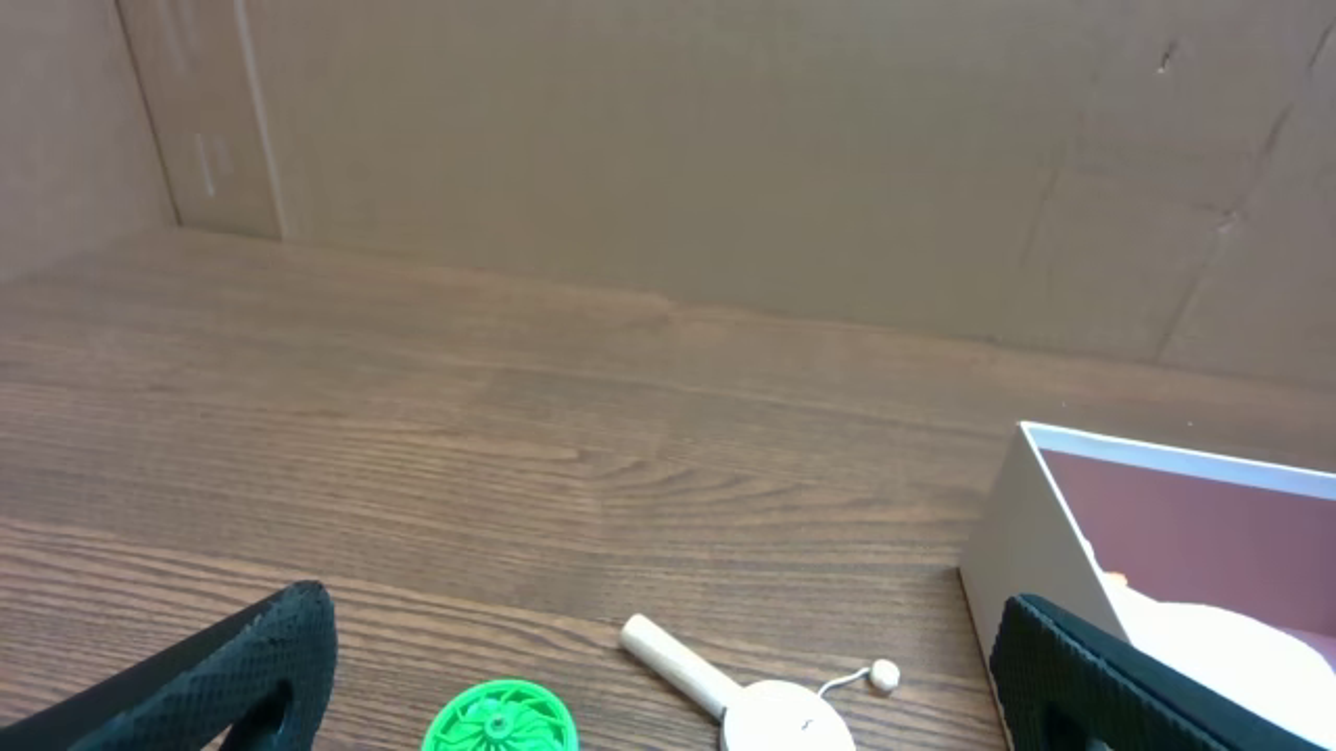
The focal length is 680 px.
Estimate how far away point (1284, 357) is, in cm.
58.8
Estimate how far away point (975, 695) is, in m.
0.288
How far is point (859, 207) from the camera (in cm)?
56.4
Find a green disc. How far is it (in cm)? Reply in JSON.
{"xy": [508, 716], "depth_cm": 23.3}
